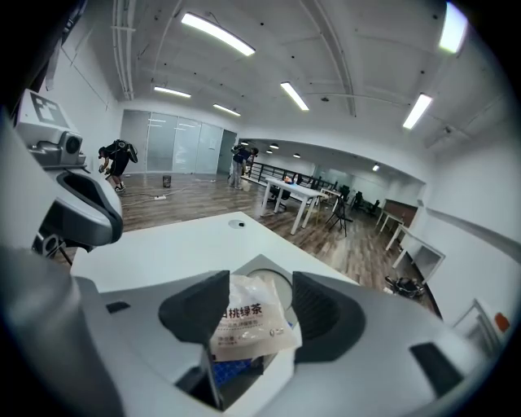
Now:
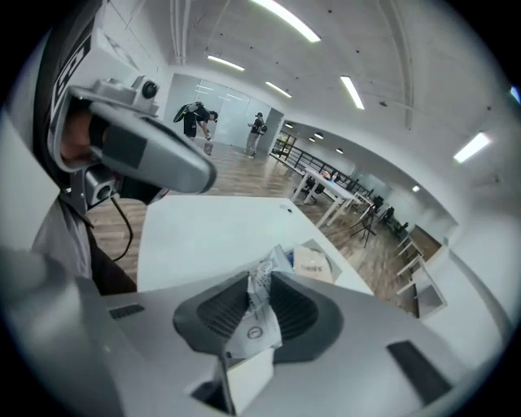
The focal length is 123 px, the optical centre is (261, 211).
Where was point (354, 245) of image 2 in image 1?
[335, 237]
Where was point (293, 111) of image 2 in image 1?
[245, 128]
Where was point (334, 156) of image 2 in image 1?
[293, 162]
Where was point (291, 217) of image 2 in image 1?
[246, 231]
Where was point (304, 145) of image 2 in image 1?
[264, 158]
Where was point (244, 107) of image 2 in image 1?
[197, 133]
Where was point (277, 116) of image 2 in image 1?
[231, 137]
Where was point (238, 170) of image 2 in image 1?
[201, 197]
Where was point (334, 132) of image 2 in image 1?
[287, 139]
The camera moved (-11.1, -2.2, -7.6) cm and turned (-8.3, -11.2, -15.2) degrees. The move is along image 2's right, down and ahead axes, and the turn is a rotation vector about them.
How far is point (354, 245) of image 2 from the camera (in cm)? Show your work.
Match in image 1: (335, 237)
Lens distortion: too large to triangulate
Estimated depth ≈ 209.3 cm
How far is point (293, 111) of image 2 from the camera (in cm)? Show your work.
Match in image 1: (245, 128)
Lens distortion: too large to triangulate
Estimated depth ≈ 473.2 cm
